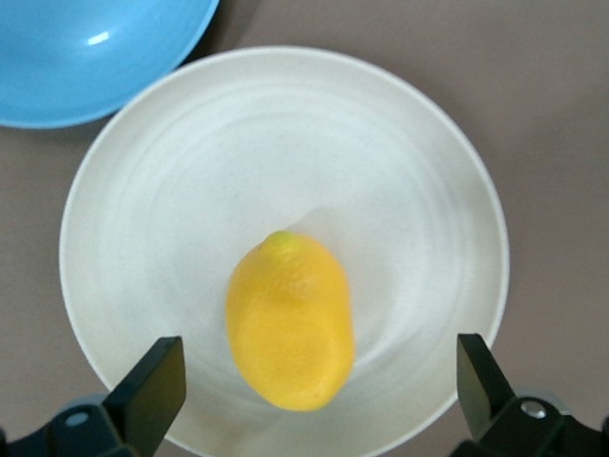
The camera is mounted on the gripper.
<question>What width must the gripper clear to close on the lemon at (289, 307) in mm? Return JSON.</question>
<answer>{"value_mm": 55}</answer>
